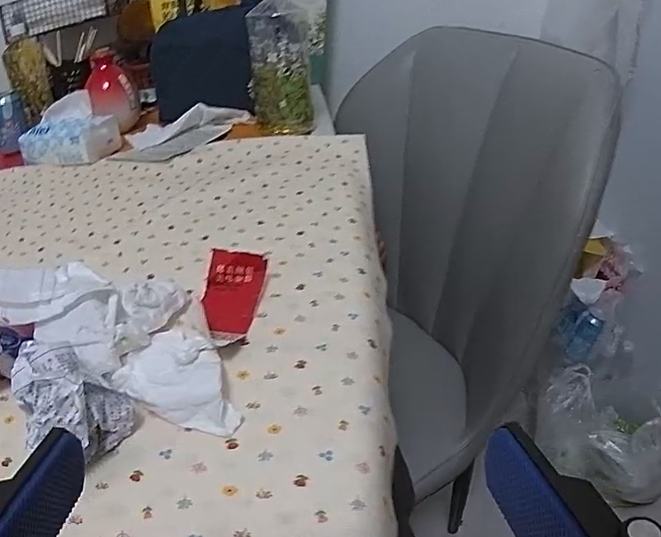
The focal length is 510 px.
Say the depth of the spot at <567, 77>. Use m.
0.546 m
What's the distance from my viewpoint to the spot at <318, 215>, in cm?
50.1 cm
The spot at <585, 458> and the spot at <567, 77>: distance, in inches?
30.3 in
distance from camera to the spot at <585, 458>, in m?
0.919 m
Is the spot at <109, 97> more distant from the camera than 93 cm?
no
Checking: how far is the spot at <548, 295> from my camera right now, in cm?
51.2 cm
